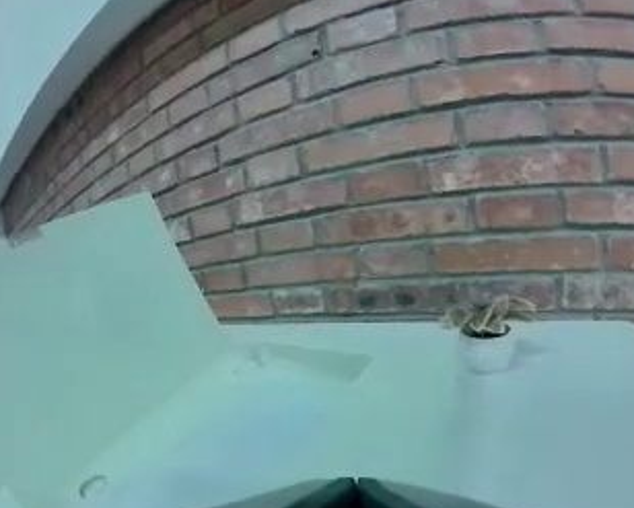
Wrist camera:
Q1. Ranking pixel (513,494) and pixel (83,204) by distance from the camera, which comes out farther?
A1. Pixel (83,204).

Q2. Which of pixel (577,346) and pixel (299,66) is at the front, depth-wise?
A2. Pixel (577,346).

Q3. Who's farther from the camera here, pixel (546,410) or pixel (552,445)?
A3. Pixel (546,410).

